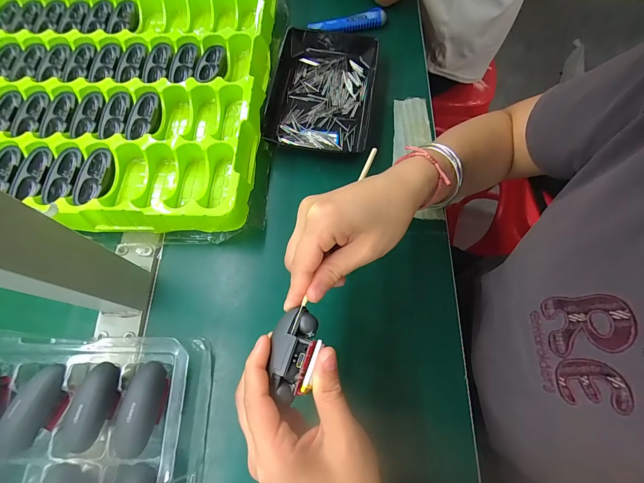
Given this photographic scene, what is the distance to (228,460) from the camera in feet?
0.884

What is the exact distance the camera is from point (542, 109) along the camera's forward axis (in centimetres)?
30.1

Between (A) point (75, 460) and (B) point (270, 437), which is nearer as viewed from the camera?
(B) point (270, 437)

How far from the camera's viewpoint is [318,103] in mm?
398

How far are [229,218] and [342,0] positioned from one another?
406 mm

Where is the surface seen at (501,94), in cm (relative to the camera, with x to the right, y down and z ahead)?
(81.3, -66.6, 143.7)

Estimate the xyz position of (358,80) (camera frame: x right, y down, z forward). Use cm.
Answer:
(4.8, -20.8, 41.2)

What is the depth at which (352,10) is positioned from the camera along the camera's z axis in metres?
0.490

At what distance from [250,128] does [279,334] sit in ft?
0.713

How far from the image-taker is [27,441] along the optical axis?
245 mm

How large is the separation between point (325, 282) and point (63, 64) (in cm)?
41.7

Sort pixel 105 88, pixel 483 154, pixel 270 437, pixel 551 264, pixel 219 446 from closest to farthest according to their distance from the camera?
pixel 270 437, pixel 551 264, pixel 219 446, pixel 483 154, pixel 105 88

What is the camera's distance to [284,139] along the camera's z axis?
37.8cm

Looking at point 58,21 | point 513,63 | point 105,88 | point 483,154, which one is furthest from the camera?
point 513,63

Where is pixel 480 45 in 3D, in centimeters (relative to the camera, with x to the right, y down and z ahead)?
(29.0, -35.9, 58.4)

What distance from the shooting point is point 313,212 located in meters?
0.204

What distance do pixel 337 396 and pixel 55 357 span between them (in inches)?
9.33

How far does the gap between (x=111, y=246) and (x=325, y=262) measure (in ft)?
0.801

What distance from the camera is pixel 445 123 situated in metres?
0.781

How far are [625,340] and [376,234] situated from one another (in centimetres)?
15.4

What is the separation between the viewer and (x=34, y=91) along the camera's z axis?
13.96 inches

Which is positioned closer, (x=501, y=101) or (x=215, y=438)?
(x=215, y=438)
